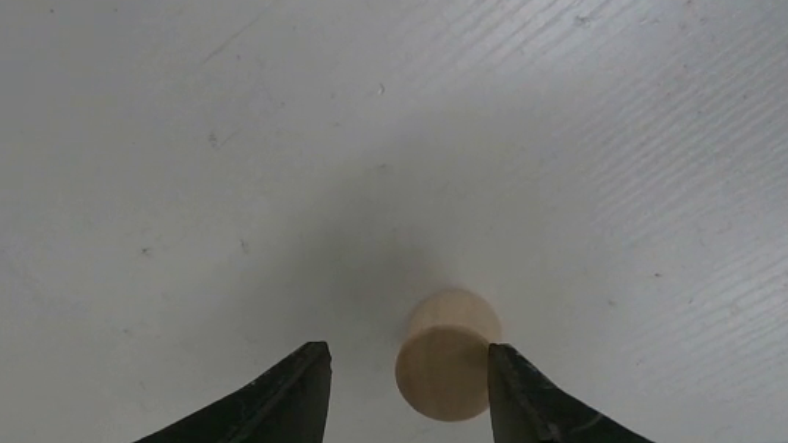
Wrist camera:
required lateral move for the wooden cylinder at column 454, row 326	right
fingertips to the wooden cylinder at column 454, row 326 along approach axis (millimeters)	6
